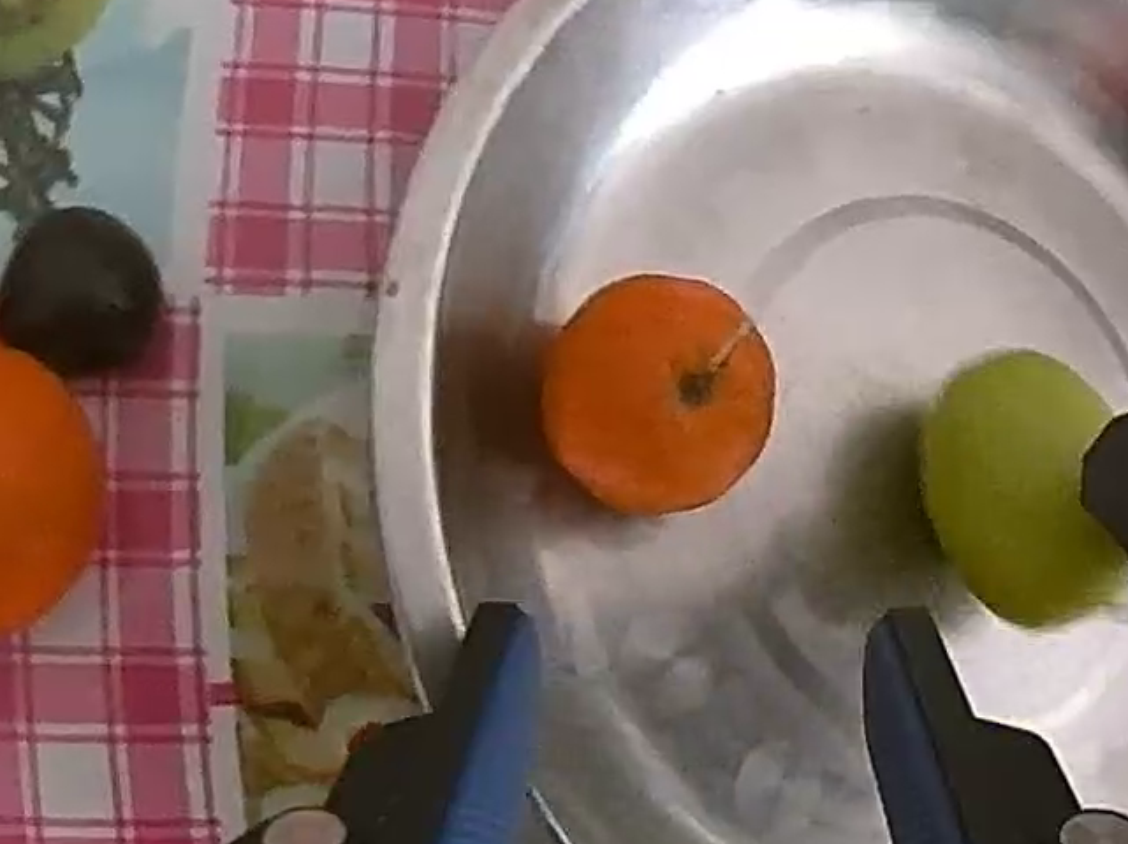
**Splitting the image with a vertical line between the green apple and the orange at (659, 394), is the green apple in the right or left part?**
right

**To grab the green apple, should the gripper move toward the left or right side of the image?**
right

